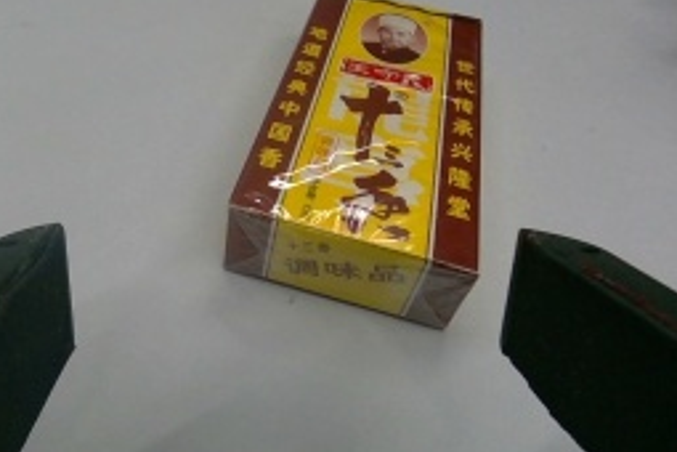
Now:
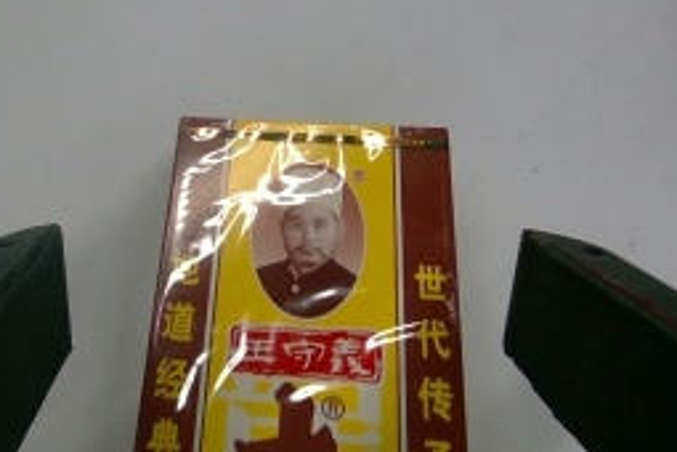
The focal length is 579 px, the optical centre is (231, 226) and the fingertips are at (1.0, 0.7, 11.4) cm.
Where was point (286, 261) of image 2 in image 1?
[380, 42]
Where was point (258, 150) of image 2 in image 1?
[368, 4]
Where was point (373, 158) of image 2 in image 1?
[435, 19]
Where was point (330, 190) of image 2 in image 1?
[409, 24]
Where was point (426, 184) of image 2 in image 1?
[466, 34]
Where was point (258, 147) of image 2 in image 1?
[368, 3]
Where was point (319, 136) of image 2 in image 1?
[405, 6]
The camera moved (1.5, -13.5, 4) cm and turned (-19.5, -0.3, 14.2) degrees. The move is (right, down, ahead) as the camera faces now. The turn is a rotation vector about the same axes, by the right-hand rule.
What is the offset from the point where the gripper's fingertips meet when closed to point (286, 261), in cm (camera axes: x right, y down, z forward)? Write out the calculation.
Same point in image 1: (380, 42)
Lens distortion: small
Corrected for the turn = (380, 42) rotated by (19.5, 0.3, -14.2) degrees = (327, -252)
Parallax in y = -252 - 261 = -513 px
Pixels from centre = -252 - 226 = -478 px
Depth = (focal length × move down - pixels from centre × move ahead) / parallax = (579 × (-13.5) - (-478) × 4) / (-513) = (-7816.5 - (-1912)) / (-513) = -5904.5 / (-513) = 11.5 cm
Right of the camera = (x - centre x) × depth / focal length = (286 - 231) × 11.5 / 579 = 1.1 cm
Down from the camera = (y - centre y) × depth / focal length = (261 - 226) × 11.5 / 579 = 0.7 cm
Offset = (right, down, depth) - fingertips = (1.1, 0.7, 11.5) - (1.0, 0.7, 11.4) = (0.1, 0.0, 0.1) cm
Would the fingertips close on that exact spot? yes
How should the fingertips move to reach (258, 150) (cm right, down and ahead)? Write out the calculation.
Same point in image 1: (368, 4)
Lens distortion: small
Corrected for the turn = (368, 4) rotated by (19.5, 0.3, -14.2) degrees = (303, -304)
Parallax in y = -304 - 150 = -454 px
Pixels from centre = -304 - 226 = -530 px
Depth = (focal length × move down - pixels from centre × move ahead) / parallax = (579 × (-13.5) - (-530) × 4) / (-454) = (-7816.5 - (-2120)) / (-454) = -5696.5 / (-454) = 12.5 cm
Right of the camera = (x - centre x) × depth / focal length = (258 - 231) × 12.5 / 579 = 0.6 cm
Down from the camera = (y - centre y) × depth / focal length = (150 - 226) × 12.5 / 579 = -1.6 cm
Offset = (right, down, depth) - fingertips = (0.6, -1.6, 12.5) - (1.0, 0.7, 11.4) = (-0.4, -2.3, 1.1) cm
Would the fingertips close on that exact spot? no
